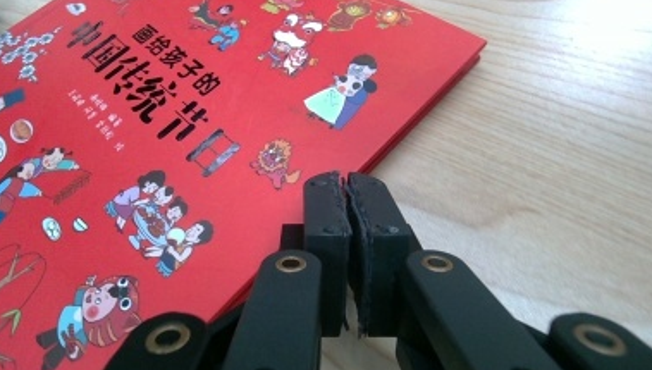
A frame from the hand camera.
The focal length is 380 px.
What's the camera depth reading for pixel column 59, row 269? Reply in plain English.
9.1 centimeters.
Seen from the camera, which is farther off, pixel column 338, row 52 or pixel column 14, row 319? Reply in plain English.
The more distant is pixel column 338, row 52.
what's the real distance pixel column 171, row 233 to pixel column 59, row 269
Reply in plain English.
Close to 3.0 centimeters.
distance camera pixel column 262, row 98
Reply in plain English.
Close to 11.7 centimeters.
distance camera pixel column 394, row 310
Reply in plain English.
Estimated at 7.3 centimeters.
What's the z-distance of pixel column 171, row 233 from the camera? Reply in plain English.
Looks like 9.2 centimeters.
